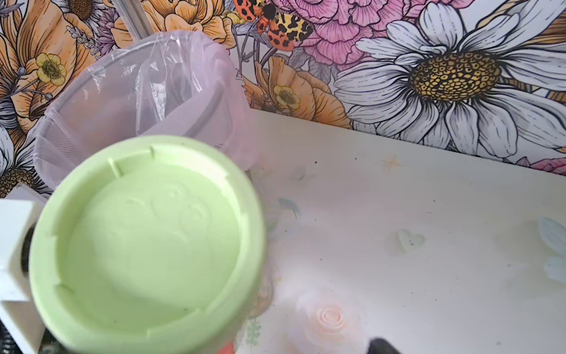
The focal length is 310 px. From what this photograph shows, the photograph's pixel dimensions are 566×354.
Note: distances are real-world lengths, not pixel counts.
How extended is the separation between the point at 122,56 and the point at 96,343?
0.436m

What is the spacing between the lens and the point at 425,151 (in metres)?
0.586

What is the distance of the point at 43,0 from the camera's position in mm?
504

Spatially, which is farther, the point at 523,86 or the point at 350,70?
the point at 350,70

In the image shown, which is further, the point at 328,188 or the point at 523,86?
the point at 328,188

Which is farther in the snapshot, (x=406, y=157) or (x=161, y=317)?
(x=406, y=157)

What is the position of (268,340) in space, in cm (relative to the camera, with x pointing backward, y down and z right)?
(-44.6, 21.5, -2.4)

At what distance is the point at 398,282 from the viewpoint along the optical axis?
471 mm

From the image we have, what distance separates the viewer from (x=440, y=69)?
1.622ft

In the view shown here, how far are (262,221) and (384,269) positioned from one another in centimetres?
41.9

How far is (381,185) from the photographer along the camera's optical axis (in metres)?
0.561

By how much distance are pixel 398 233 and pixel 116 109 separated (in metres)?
0.461

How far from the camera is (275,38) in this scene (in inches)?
22.51

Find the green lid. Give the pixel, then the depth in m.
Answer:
[151,255], 0.102 m

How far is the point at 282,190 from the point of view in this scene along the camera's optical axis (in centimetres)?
58.6

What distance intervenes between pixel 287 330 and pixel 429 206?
0.276 meters

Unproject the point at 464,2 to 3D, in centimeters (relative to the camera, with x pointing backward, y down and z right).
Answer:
(-42.1, -19.3, 20.6)

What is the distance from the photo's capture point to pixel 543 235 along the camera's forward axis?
1.586 ft
